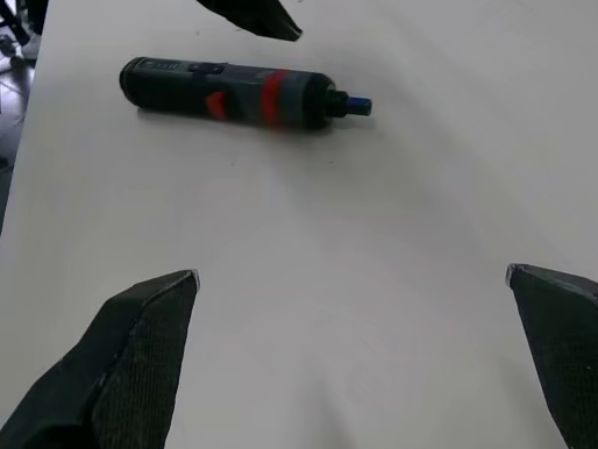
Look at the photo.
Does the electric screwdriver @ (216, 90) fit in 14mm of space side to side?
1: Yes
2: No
2
